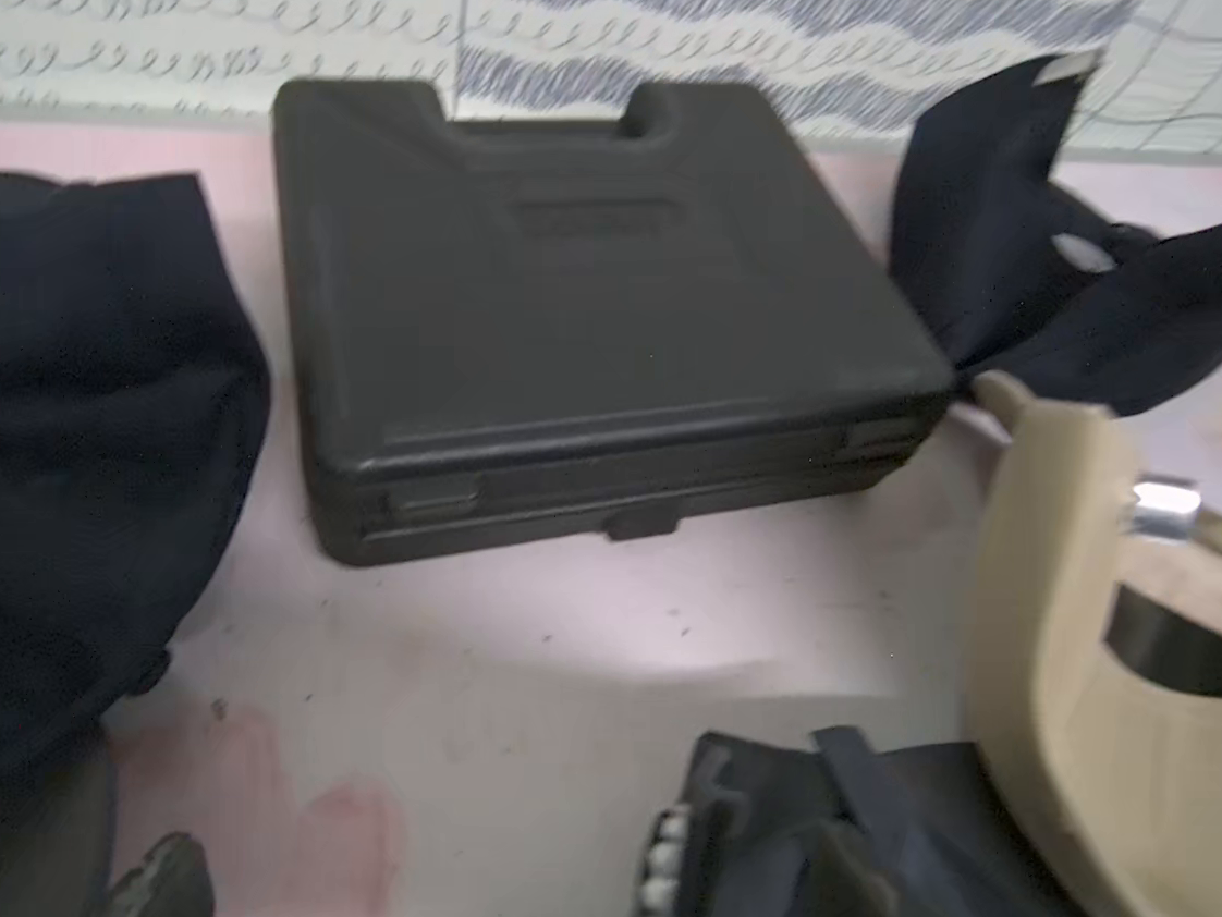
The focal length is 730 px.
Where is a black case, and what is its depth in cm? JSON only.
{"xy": [607, 332], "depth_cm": 24.1}
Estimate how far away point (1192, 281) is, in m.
0.283
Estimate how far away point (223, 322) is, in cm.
22.3
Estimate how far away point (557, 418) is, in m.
0.221
